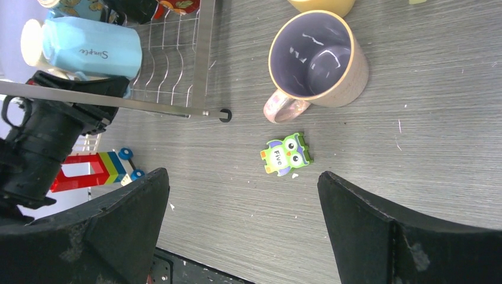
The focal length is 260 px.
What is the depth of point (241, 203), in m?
0.438
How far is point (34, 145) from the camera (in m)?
0.297
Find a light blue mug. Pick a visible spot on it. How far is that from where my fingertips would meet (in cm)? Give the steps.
Where the fingertips would meet: at (242, 176), depth ≈ 14.9 cm
Light blue mug: at (93, 47), depth ≈ 34.4 cm
Ahead = object depth − fingertip depth = 34.4 − 14.9 = 19.5 cm
Right of the fingertips ≈ -20.7 cm
Down from the fingertips ≈ -15.0 cm
Distance = √(ahead² + right² + down²) = √(19.5² + (-20.7)² + (-15.0)²) = 32.2 cm
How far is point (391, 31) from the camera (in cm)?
31.1
